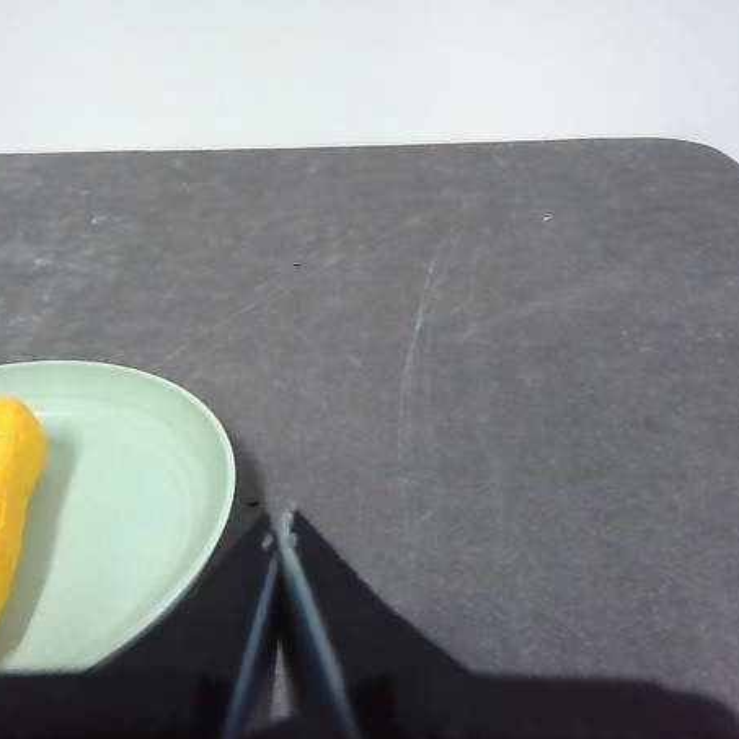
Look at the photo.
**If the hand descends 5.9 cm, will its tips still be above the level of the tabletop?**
yes

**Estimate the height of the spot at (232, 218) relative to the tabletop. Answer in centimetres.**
0.0 cm

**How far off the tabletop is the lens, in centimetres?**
21.7 cm

